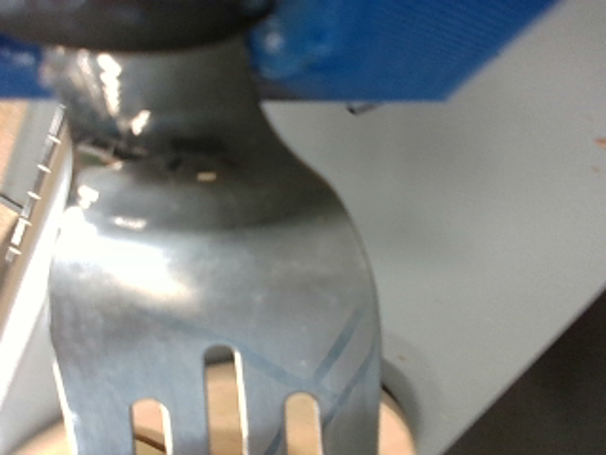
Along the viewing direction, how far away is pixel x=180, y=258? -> It's roughly 79 millimeters from the lens.
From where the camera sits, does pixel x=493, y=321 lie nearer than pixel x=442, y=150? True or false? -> false
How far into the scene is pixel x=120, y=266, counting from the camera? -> 79 millimeters or so.
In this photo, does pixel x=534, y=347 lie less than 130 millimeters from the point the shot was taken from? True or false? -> false
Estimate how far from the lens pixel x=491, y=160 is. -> 183 millimeters.
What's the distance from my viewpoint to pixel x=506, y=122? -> 177 millimeters.
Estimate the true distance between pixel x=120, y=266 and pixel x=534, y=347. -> It's about 190 millimeters.
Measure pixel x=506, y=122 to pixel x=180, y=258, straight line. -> 130 millimeters
